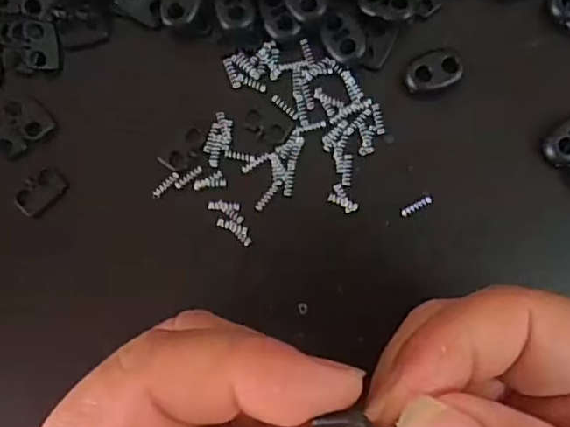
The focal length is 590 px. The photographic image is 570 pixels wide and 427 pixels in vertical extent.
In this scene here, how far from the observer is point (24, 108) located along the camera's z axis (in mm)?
217

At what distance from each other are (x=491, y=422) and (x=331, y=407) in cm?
3.0

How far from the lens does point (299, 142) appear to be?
0.212m

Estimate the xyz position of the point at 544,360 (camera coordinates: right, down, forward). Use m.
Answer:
(0.055, 0.031, 0.124)

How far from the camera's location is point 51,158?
8.82 inches

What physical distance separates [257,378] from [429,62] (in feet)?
0.461

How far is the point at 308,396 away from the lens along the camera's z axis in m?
0.113

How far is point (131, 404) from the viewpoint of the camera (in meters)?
0.108

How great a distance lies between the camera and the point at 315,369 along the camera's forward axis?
11.4 cm

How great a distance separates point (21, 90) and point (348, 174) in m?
0.124

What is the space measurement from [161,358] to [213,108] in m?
0.122

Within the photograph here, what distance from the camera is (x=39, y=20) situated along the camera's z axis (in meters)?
0.217

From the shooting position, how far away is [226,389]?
0.363 feet

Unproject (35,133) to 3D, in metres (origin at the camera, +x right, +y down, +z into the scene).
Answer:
(-0.089, -0.029, 0.214)

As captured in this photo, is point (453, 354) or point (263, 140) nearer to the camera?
point (453, 354)

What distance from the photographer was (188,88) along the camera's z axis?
218mm

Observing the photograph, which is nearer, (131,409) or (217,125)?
(131,409)

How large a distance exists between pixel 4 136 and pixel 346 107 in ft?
0.403

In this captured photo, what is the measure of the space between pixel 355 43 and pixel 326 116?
28 mm

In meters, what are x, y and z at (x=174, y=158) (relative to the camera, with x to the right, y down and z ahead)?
(-0.039, -0.020, 0.213)

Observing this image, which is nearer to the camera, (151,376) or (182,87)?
(151,376)
